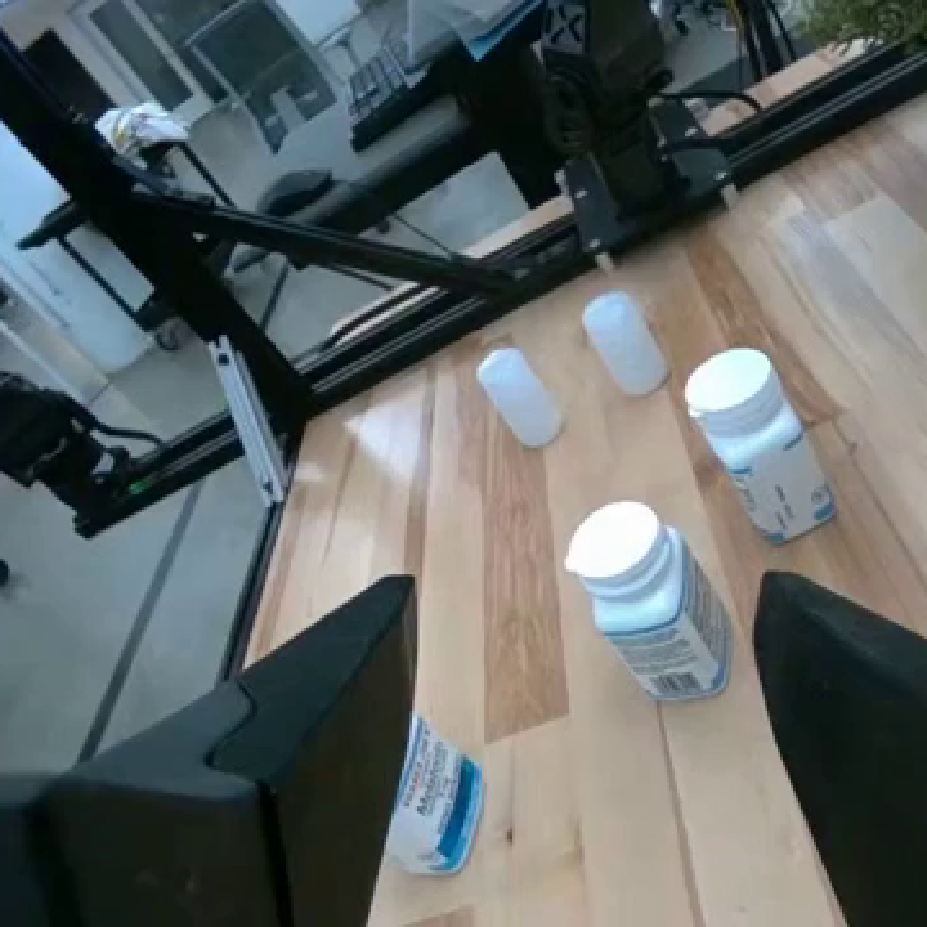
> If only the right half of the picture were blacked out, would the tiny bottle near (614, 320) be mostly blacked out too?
yes
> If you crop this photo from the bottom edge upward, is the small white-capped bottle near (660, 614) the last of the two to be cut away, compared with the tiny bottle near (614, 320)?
no
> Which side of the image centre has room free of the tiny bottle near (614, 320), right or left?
left
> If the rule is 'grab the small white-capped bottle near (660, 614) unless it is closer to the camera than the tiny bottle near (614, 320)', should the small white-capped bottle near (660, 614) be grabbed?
no
